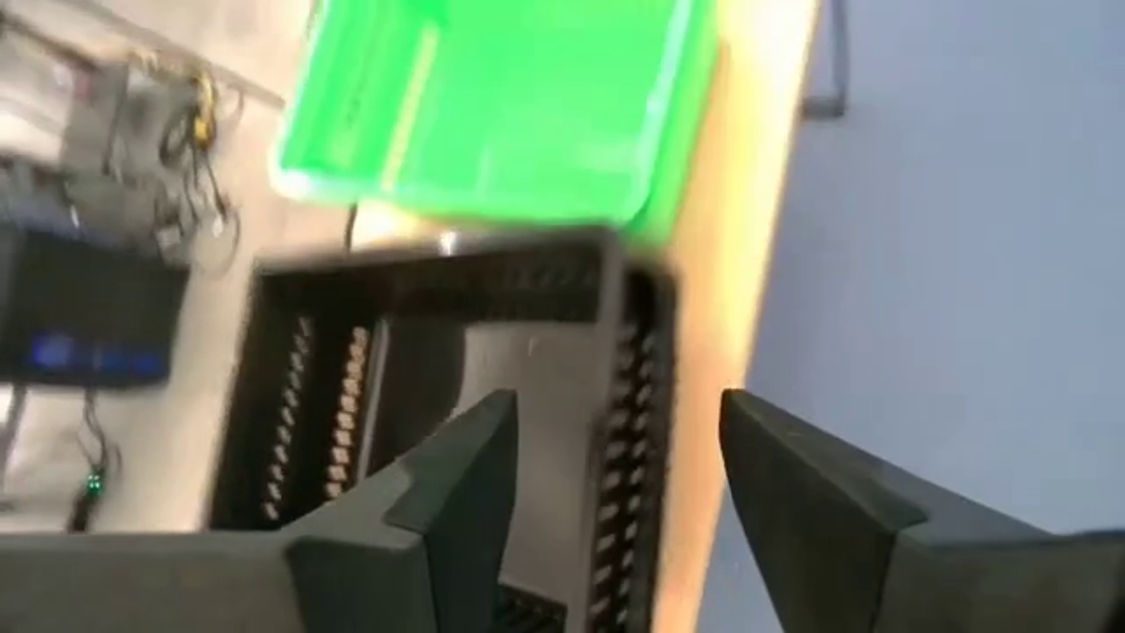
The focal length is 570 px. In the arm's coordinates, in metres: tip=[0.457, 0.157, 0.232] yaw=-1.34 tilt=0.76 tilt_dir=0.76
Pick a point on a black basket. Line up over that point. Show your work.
Black basket: pixel (392, 333)
Where the gripper would land: (774, 463)
Gap right in the image ~ -0.130 m
Gap up in the image ~ 0.052 m
Image right, in the arm's axes = (cos(yaw), sin(yaw)) = (cos(-1.34), sin(-1.34)) = (0.229, -0.973)
Image up, in the arm's axes = (-sin(yaw), cos(yaw)) = (0.973, 0.229)
Move = gap right * image right + gap up * image up = -0.130 * (0.229, -0.973) + 0.052 * (0.973, 0.229) = (0.021, 0.138) m
New position = tip + move = (0.457, 0.157) + (0.021, 0.138) = (0.478, 0.295) m
Distance to move = sqrt(0.021**2 + 0.138**2) = 0.140 m
Already lined up (within 0.02 m)? 0.140 >= 0.02, so no
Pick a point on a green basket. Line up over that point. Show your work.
Green basket: pixel (494, 111)
Where the gripper would land: (774, 463)
Gap right in the image ~ -0.083 m
Gap up in the image ~ 0.148 m
Image right, in the arm's axes = (cos(yaw), sin(yaw)) = (cos(-1.34), sin(-1.34)) = (0.229, -0.973)
Image up, in the arm's axes = (-sin(yaw), cos(yaw)) = (0.973, 0.229)
Move = gap right * image right + gap up * image up = -0.083 * (0.229, -0.973) + 0.148 * (0.973, 0.229) = (0.125, 0.115) m
New position = tip + move = (0.457, 0.157) + (0.125, 0.115) = (0.582, 0.272) m
Distance to move = sqrt(0.125**2 + 0.115**2) = 0.170 m
Already lined up (within 0.02 m)? 0.170 >= 0.02, so no
